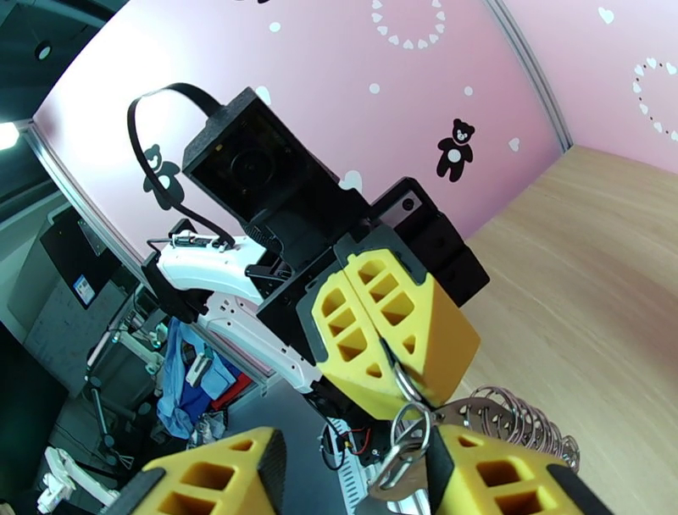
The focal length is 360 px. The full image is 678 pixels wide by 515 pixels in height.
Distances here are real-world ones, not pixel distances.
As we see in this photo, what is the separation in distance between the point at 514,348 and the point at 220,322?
1.410 ft

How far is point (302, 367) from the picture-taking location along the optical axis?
48.3cm

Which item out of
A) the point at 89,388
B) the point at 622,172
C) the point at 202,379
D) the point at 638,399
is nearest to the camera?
the point at 638,399

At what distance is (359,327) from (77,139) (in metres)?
0.80

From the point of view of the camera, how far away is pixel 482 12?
635 mm

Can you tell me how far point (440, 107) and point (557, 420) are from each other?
654 mm

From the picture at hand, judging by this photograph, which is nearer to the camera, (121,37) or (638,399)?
(638,399)

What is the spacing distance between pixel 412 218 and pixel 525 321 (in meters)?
0.43

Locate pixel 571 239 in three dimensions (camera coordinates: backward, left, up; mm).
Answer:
(-564, -403, 53)

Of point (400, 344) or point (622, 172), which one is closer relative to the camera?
point (400, 344)

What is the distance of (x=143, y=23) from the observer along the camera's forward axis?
0.49 metres

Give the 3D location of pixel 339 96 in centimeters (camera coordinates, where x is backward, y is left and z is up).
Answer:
(-66.7, 2.7, 35.0)

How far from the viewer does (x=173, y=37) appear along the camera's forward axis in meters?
0.53

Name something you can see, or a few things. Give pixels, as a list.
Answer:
- thin metal keyring (404,379)
- small flat key (394,476)
- silver ring (412,430)

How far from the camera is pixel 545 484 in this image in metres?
0.06

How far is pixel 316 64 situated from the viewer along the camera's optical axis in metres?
0.63

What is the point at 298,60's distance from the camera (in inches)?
24.48

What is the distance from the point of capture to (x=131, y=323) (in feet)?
2.79
